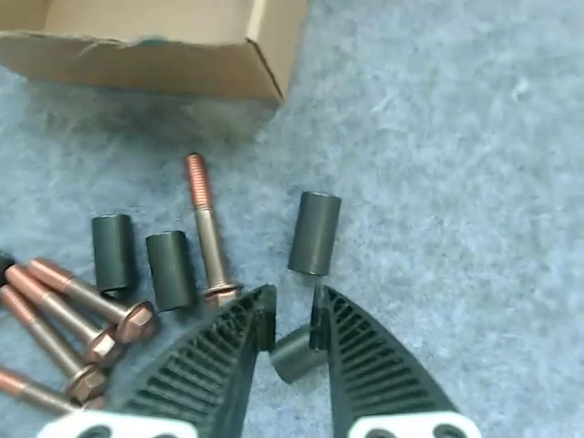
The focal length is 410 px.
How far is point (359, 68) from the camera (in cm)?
19.1
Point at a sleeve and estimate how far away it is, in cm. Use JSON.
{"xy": [297, 354], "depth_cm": 16.3}
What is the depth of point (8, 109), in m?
0.23
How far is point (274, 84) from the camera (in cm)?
17.6
